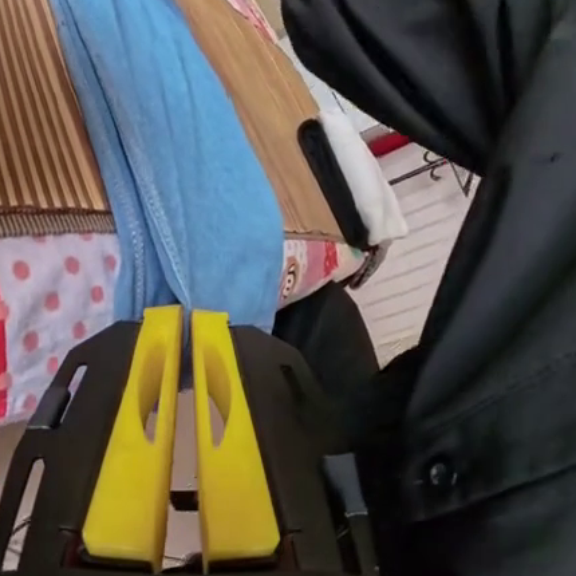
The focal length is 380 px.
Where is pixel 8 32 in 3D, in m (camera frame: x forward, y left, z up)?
(0.157, 0.156, 0.163)

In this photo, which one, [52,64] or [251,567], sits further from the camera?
[52,64]

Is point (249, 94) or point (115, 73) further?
point (249, 94)

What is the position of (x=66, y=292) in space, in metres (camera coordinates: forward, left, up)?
(0.153, 0.101, -0.001)

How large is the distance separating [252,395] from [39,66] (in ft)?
0.748

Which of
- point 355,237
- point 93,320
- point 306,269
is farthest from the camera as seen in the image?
point 355,237

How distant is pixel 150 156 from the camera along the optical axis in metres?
0.225

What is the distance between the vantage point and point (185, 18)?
1.661ft

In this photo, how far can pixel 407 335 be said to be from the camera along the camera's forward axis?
289.5 cm

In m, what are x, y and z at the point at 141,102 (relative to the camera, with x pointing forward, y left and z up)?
(0.247, 0.100, 0.139)

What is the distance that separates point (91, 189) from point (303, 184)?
1.825 feet

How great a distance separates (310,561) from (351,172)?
906mm

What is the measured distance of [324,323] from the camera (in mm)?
627

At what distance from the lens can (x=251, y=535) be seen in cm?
6.0

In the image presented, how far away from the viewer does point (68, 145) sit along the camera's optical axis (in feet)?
0.575

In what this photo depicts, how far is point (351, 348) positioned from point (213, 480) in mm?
561

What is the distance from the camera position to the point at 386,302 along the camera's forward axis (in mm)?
2876

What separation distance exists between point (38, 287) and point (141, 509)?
0.121m

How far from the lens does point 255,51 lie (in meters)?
0.875

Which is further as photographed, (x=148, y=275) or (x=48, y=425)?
(x=148, y=275)

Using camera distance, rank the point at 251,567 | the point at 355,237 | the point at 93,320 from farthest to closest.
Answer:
1. the point at 355,237
2. the point at 93,320
3. the point at 251,567

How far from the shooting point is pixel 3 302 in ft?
0.395

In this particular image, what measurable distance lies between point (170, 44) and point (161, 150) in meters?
0.216
